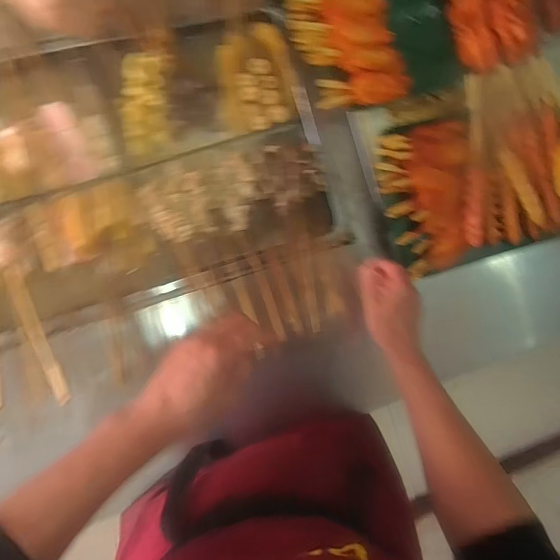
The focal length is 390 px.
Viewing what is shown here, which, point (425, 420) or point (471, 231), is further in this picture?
point (471, 231)

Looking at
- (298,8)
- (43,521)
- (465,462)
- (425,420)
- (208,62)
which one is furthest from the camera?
(208,62)

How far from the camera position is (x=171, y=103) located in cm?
61.2

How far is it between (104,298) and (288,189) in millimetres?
326

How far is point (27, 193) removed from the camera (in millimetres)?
631

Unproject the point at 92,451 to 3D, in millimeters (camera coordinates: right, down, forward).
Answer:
(-153, 142, 361)

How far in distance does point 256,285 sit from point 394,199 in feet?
0.868

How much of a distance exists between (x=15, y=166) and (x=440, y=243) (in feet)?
2.197

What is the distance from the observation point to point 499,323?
122.4 cm

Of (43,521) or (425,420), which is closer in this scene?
(43,521)

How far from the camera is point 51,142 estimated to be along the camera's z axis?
61.5 centimetres

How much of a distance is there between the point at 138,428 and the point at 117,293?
0.993 ft

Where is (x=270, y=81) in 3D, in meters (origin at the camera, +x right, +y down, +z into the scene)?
(-0.013, -0.326, 0.616)

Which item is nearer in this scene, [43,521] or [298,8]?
[43,521]

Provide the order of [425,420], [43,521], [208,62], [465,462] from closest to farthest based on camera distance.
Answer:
[43,521] → [465,462] → [425,420] → [208,62]

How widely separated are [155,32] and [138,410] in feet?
1.733

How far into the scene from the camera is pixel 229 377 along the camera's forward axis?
0.410 m

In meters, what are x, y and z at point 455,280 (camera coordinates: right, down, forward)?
(0.573, -0.001, 1.196)

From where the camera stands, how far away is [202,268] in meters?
0.626

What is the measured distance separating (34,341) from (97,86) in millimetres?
387

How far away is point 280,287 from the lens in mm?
598

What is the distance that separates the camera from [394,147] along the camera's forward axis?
60.4 cm

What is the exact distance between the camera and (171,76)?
0.601 m
